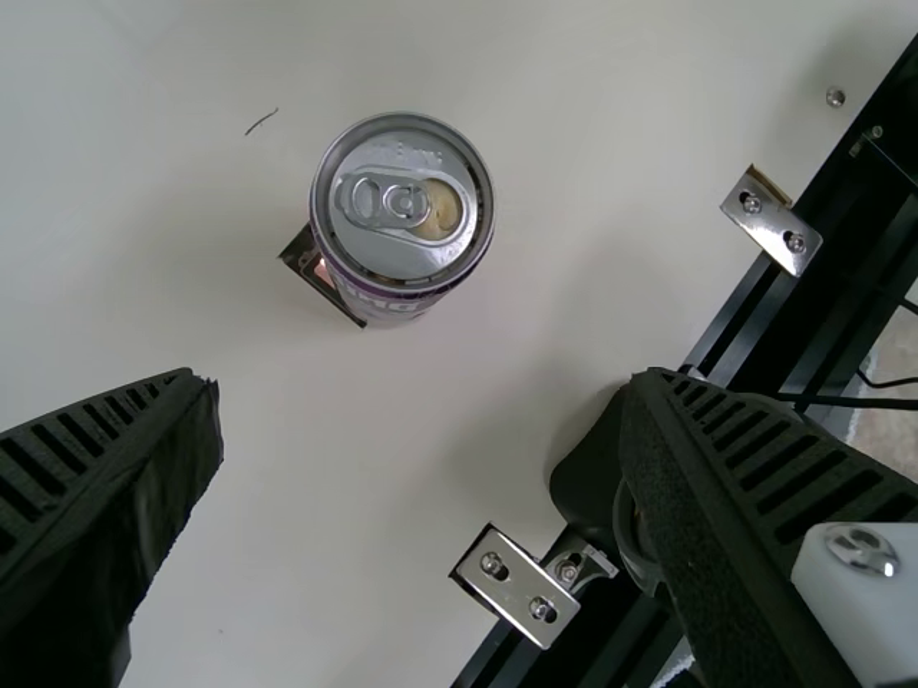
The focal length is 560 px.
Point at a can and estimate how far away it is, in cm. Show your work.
Position in the image: (403, 192)
Opposite edges: (366, 119), (439, 298)
Size in the image = √((439 − 366)² + (298 − 119)²) = 193 px
Actual size ≈ 5.7 cm
Depth = focal length × actual size / size in the image = 560 × 5.7 / 193 = 16.5 cm
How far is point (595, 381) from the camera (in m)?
0.33
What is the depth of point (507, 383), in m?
0.32
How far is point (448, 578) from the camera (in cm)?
31.3
